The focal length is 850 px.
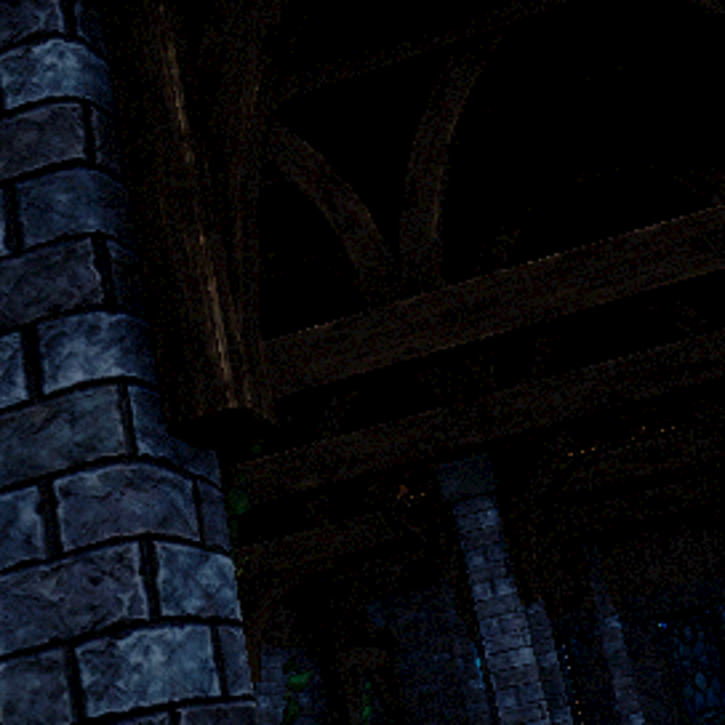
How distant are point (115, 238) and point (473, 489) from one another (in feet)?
25.5

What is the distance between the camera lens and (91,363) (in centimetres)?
221

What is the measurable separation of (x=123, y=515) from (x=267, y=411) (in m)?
0.47

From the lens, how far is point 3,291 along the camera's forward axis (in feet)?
7.72

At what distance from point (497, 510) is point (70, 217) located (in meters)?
7.95

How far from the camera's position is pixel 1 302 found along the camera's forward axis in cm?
234

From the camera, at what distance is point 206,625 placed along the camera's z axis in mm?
2108

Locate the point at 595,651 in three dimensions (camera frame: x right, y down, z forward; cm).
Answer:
(472, 589, 1603)

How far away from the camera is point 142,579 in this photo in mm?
2000

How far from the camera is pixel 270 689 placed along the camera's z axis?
36.6 ft

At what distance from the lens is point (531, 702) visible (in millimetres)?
8717

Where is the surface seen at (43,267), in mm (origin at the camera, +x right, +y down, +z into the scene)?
(-774, -198, 2339)

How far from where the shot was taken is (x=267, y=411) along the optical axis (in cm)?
233

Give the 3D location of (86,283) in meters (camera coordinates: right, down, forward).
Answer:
(-0.66, -0.16, 2.30)

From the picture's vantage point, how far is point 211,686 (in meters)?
2.02
